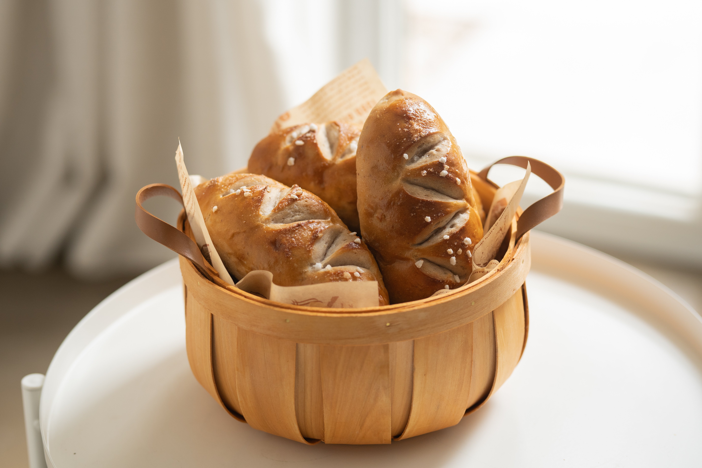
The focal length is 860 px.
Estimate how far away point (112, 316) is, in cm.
72.1
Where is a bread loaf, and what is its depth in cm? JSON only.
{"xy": [415, 199], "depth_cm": 56.7}
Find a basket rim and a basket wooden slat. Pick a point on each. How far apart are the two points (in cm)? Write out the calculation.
Basket rim: at (362, 316), depth ≈ 49.4 cm
Basket wooden slat: at (440, 381), depth ≈ 52.7 cm
Difference across the image ≈ 6.4 cm
Depth difference = 52.7 - 49.4 = 3.3 cm
Straight-line distance = √(difference across the image² + depth difference²) = √(6.4² + 3.3²) = 7.2 cm
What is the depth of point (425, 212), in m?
0.567
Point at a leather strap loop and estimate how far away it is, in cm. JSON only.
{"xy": [168, 229], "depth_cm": 53.5}
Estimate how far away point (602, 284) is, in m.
0.753
